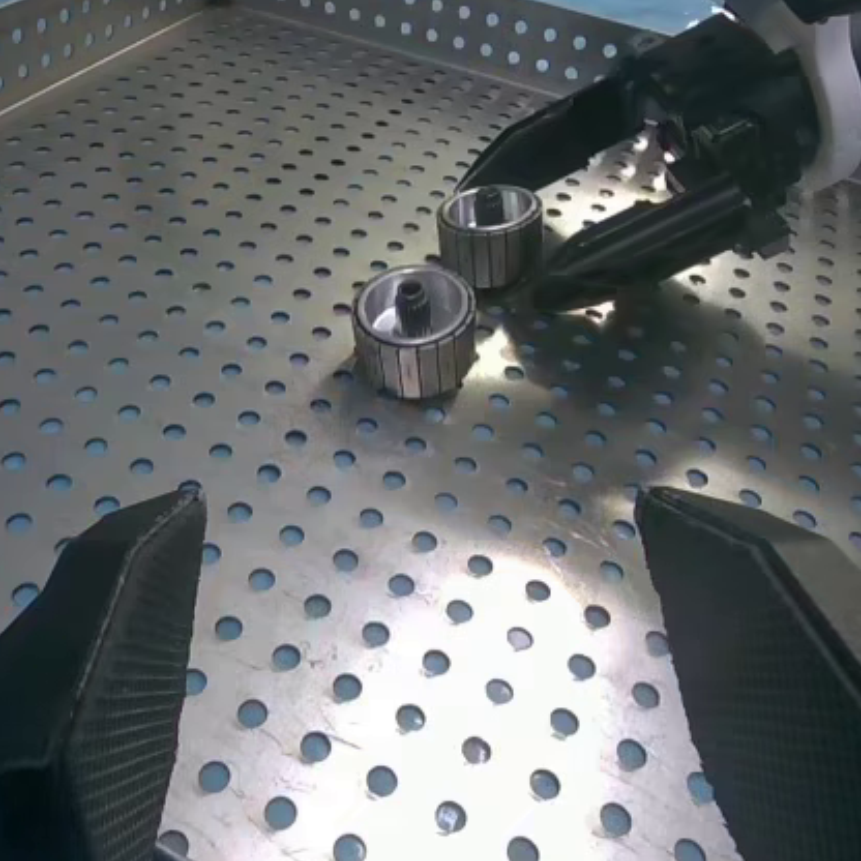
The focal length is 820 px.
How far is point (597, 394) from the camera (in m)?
0.25
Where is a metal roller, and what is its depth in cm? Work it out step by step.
Position in the image: (414, 315)
Endpoints: (413, 265), (413, 398)
Size in the image = 398 - 265 = 133 px
Real size: about 4.1 cm
Distance = focal length * real size / size in the image = 820 * 4.1 / 133 = 25.3 cm
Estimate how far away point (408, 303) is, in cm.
23.2
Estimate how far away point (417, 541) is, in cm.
21.0
